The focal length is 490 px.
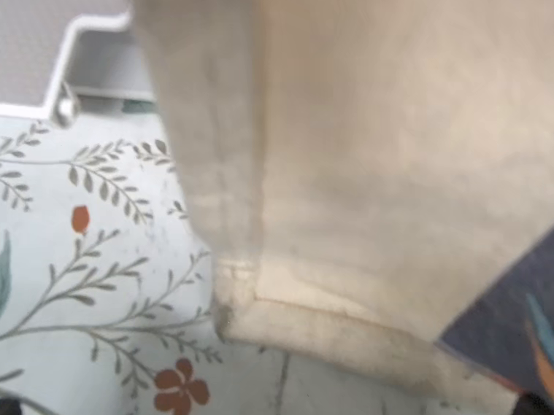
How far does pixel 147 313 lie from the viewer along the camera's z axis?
14.8 cm

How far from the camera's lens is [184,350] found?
0.14 metres

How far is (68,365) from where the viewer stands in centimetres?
14.3

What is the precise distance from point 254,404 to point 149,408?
2.8 centimetres

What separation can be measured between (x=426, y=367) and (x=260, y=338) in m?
0.04

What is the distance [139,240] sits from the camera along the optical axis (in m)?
0.16

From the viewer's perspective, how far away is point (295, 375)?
137 mm

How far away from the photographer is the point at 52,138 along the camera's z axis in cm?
18.3

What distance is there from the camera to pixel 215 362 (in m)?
0.14

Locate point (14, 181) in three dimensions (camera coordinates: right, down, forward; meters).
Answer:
(-0.095, -0.009, 0.175)

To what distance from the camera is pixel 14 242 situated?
6.43 inches

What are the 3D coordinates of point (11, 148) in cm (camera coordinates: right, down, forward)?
(-10.1, -2.2, 18.2)

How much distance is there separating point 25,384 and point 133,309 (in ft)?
0.11

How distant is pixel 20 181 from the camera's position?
0.573ft

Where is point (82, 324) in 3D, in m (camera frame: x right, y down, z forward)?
(-0.058, 0.031, 0.148)

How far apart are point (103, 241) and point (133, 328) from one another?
0.099 ft
